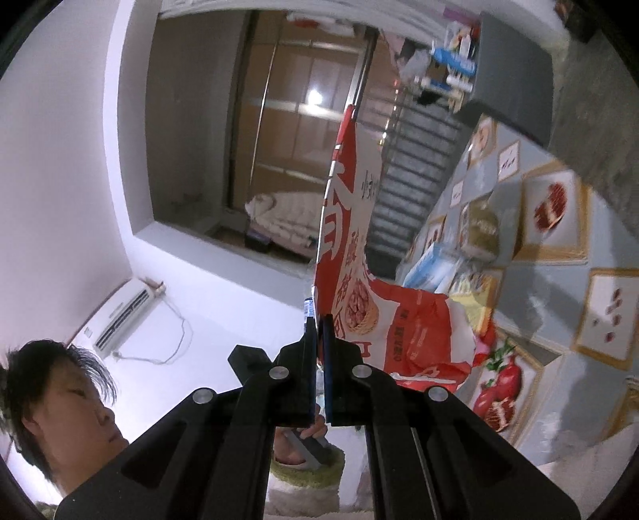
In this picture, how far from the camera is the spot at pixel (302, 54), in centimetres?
Roughly 188.8 cm from the viewpoint.
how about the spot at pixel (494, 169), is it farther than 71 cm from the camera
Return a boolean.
False
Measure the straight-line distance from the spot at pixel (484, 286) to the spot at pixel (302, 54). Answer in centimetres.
Around 278.9 cm.
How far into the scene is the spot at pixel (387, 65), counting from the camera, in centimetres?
The camera is 164.2 cm from the spot at pixel (387, 65).
